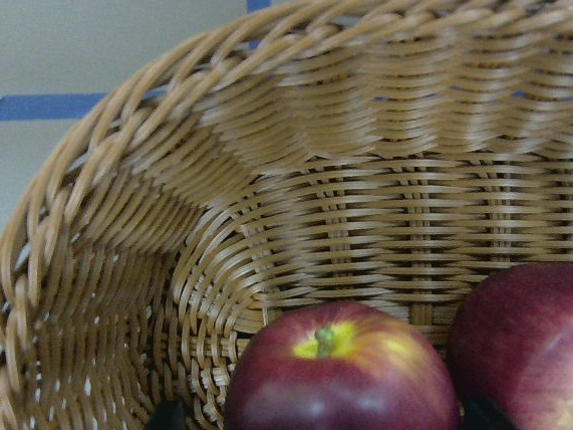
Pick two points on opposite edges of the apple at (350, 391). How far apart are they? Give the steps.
Physical size ~ 6.8 cm
Endpoints: (228, 391), (454, 391)
Size in the image = 454 - 228 = 226 px
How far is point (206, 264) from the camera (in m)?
0.19
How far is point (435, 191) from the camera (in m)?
0.19
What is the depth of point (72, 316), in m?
0.15
